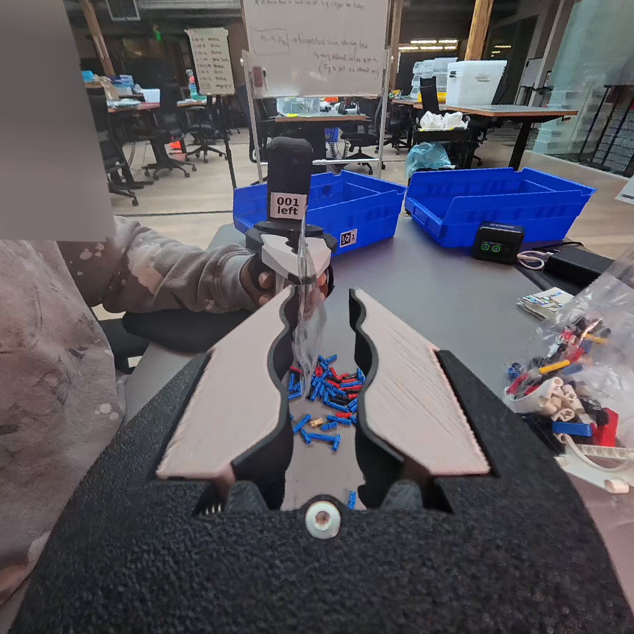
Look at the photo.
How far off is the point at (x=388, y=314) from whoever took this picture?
approx. 11.2 cm
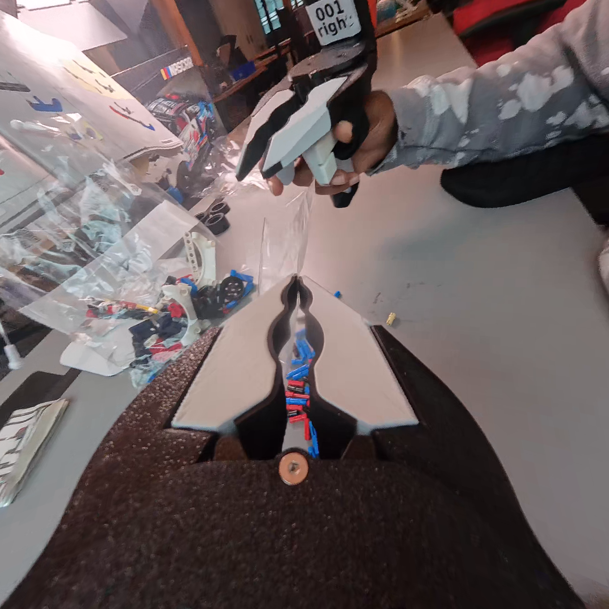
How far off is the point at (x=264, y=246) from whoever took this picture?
approx. 34.3 cm
